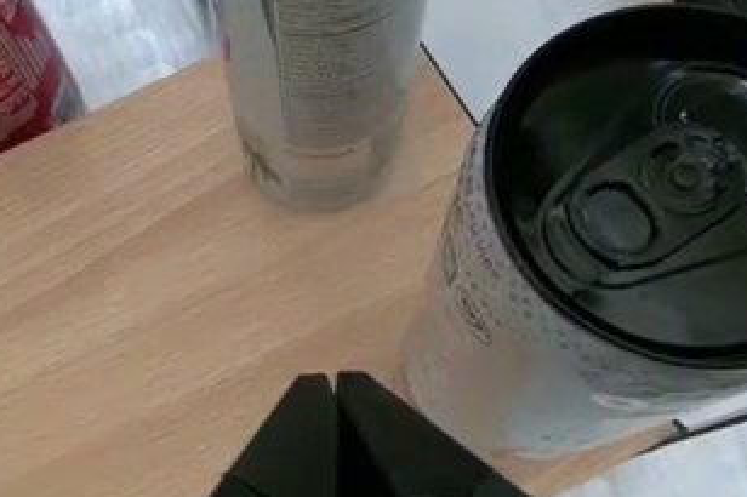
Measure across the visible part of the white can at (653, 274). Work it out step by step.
Physical size ~ 5.8 cm
Endpoints: (561, 37), (703, 403)
Size in the image = sqrt((703 - 561)**2 + (403 - 37)**2) = 393 px
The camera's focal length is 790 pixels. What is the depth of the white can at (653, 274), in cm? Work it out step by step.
Distance = focal length * physical size / size in the image = 790 * 5.8 / 393 = 11.7 cm
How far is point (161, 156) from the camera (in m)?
0.290
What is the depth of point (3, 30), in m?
0.263
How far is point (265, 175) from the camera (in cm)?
27.3
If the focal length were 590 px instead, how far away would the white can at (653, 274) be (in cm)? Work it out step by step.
Distance = focal length * physical size / size in the image = 590 * 5.8 / 393 = 8.7 cm
